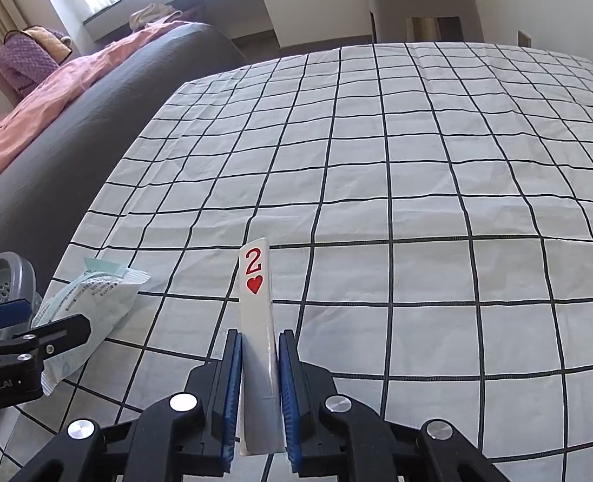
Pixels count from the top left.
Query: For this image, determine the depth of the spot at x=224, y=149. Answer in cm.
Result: 30.8 cm
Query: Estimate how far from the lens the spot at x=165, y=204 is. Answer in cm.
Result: 26.9 cm
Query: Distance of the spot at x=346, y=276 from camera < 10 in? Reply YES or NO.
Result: YES
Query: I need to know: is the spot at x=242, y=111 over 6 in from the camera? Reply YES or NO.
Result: YES
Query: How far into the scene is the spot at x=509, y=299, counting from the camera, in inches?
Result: 5.8 in
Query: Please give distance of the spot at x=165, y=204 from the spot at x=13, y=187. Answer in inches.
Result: 15.9 in
